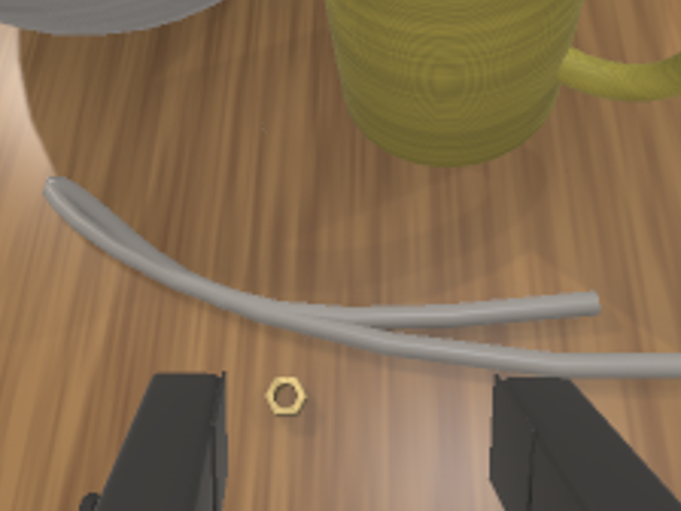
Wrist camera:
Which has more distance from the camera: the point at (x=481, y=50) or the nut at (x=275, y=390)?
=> the nut at (x=275, y=390)
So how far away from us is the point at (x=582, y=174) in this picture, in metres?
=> 0.212 m
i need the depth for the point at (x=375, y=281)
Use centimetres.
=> 20.7 cm
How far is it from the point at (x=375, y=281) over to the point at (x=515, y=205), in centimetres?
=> 4.6 cm
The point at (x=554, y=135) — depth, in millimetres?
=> 217 mm
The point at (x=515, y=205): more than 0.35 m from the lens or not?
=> nope
